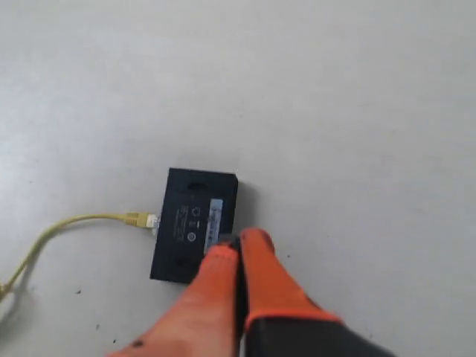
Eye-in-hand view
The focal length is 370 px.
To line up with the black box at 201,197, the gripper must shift left.
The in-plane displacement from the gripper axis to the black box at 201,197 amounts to 2.7 centimetres to the left and 4.6 centimetres down.
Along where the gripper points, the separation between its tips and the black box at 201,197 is 14.8 centimetres.
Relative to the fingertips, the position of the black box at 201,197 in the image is higher.
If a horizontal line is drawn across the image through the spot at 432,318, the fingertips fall above it.
